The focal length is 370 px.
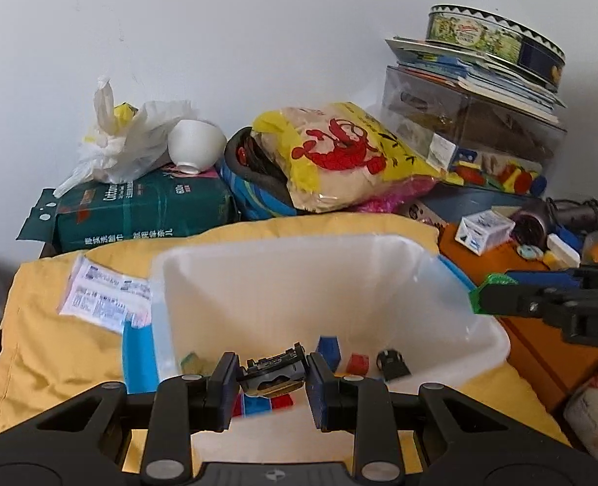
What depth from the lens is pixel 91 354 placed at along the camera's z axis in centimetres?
32.5

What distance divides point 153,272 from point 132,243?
227 mm

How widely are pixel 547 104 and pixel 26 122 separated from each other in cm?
89.3

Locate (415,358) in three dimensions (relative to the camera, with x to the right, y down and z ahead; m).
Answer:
(0.130, 0.124, 0.374)

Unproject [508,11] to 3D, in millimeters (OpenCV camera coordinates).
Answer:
(550, -611, 688)

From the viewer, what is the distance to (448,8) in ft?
1.528

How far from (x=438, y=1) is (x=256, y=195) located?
0.616 metres

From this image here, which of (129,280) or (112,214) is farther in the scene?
(112,214)

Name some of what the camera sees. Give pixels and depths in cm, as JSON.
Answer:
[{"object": "yellow cloth", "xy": [42, 323], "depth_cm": 33.5}, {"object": "small black toy", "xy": [274, 370], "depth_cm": 13.4}, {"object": "white bin", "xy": [482, 343], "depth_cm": 28.3}]

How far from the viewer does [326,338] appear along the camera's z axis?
39.1 cm

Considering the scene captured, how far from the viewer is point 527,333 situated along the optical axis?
16.18 inches

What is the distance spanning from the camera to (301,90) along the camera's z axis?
673 mm

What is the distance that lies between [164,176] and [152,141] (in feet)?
0.208

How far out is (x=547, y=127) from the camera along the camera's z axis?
0.568m

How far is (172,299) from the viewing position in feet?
0.935

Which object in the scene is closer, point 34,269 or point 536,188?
point 34,269

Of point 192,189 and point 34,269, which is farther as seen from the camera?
point 192,189

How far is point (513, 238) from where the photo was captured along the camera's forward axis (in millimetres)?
554
